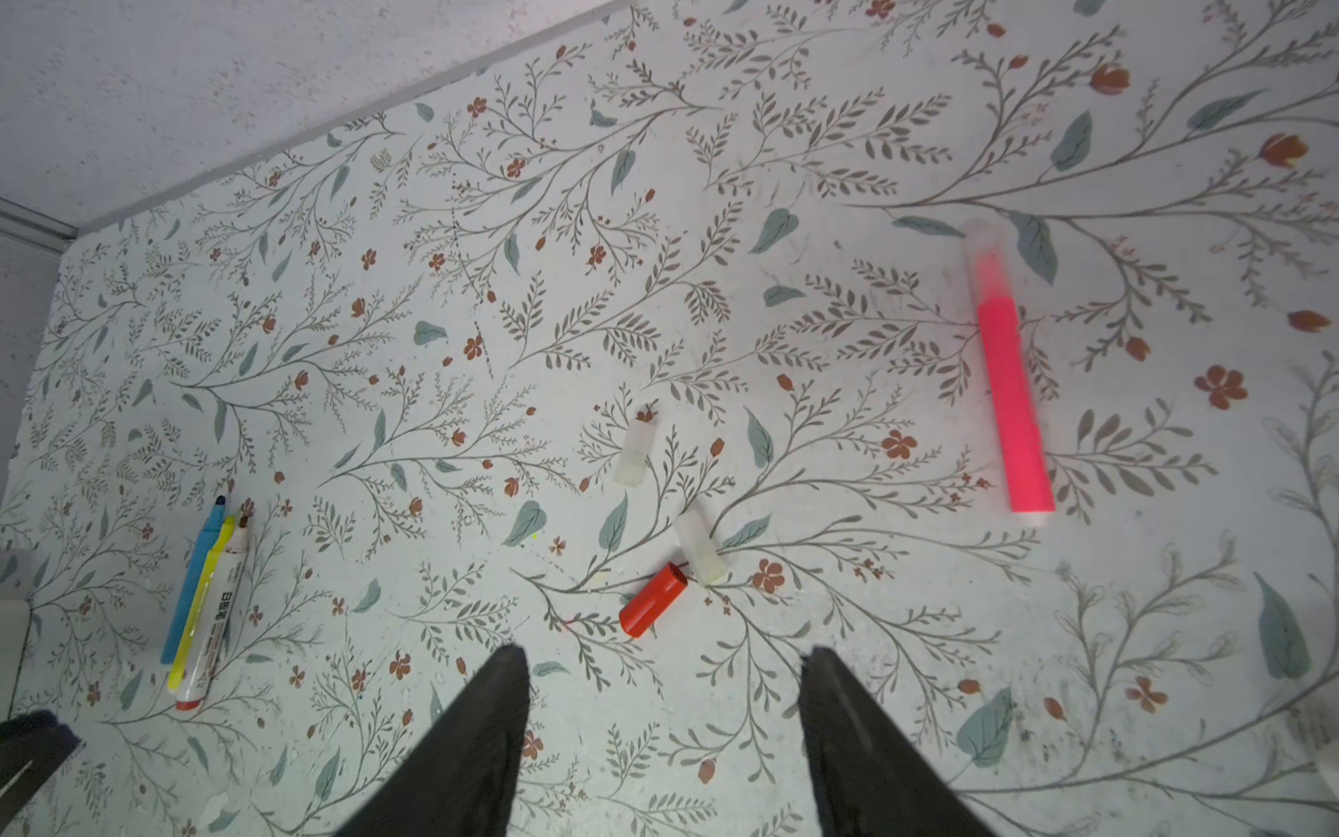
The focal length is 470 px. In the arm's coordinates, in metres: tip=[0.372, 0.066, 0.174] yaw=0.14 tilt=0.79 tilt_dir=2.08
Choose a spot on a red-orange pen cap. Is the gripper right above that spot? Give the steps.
Red-orange pen cap: at (667, 585)
Going straight down, the gripper lands at: (766, 590)
Gap right in the picture ≈ -0.049 m
Gap up in the picture ≈ 0.002 m
Picture right, in the arm's axes = (cos(yaw), sin(yaw)) = (cos(0.14), sin(0.14)) = (0.990, 0.140)
Picture up, in the arm's axes = (-sin(yaw), cos(yaw)) = (-0.140, 0.990)
Move = gap right × picture right + gap up × picture up = -0.049 × (0.990, 0.140) + 0.002 × (-0.140, 0.990) = (-0.049, -0.005) m
Goal = tip + move = (0.372, 0.066) + (-0.049, -0.005) = (0.323, 0.061) m
Distance to move = √((-0.049)² + (-0.005)²) = 0.049 m
Lined up (within 0.02 m)? 0.049 ≥ 0.02, so no
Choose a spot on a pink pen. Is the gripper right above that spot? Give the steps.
Pink pen: at (987, 271)
Going straight down, the gripper lands at: (766, 590)
Gap right in the picture ≈ 0.117 m
Gap up in the picture ≈ 0.142 m
Picture right, in the arm's axes = (cos(yaw), sin(yaw)) = (cos(0.14), sin(0.14)) = (0.990, 0.140)
Picture up, in the arm's axes = (-sin(yaw), cos(yaw)) = (-0.140, 0.990)
Move = gap right × picture right + gap up × picture up = 0.117 × (0.990, 0.140) + 0.142 × (-0.140, 0.990) = (0.096, 0.157) m
Goal = tip + move = (0.372, 0.066) + (0.096, 0.157) = (0.468, 0.223) m
Distance to move = √(0.096² + 0.157²) = 0.184 m
Lined up (within 0.02 m)? 0.184 ≥ 0.02, so no
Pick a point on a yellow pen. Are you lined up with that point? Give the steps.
Yellow pen: at (230, 521)
Going straight down, the gripper lands at: (766, 590)
Gap right in the picture ≈ -0.415 m
Gap up in the picture ≈ 0.038 m
Picture right, in the arm's axes = (cos(yaw), sin(yaw)) = (cos(0.14), sin(0.14)) = (0.990, 0.140)
Picture up, in the arm's axes = (-sin(yaw), cos(yaw)) = (-0.140, 0.990)
Move = gap right × picture right + gap up × picture up = -0.415 × (0.990, 0.140) + 0.038 × (-0.140, 0.990) = (-0.416, -0.020) m
Goal = tip + move = (0.372, 0.066) + (-0.416, -0.020) = (-0.044, 0.046) m
Distance to move = √((-0.416)² + (-0.020)²) = 0.416 m
Lined up (within 0.02 m)? 0.416 ≥ 0.02, so no
